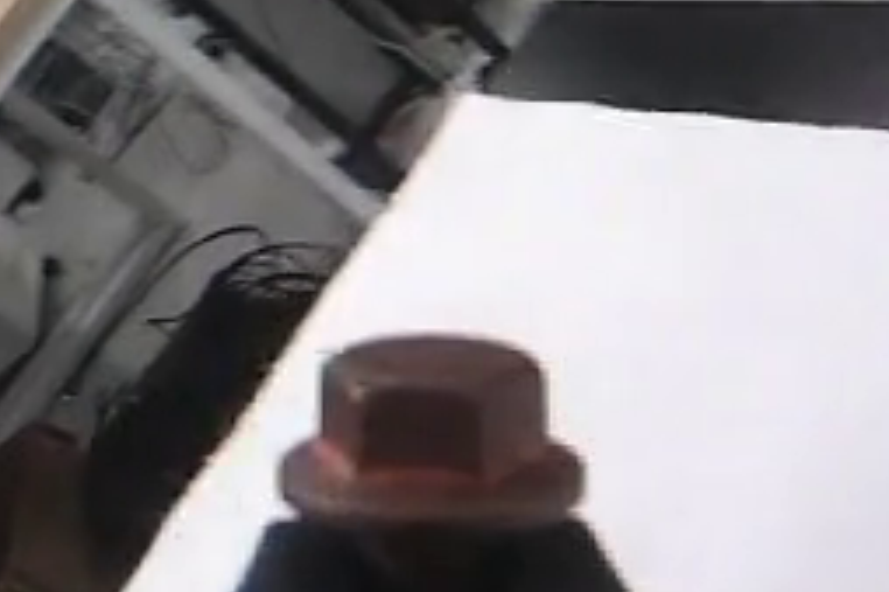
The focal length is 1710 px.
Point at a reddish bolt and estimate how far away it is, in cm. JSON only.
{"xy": [432, 418], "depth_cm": 10.4}
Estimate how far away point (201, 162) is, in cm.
333.7
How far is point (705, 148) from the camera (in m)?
0.767
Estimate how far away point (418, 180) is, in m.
0.944
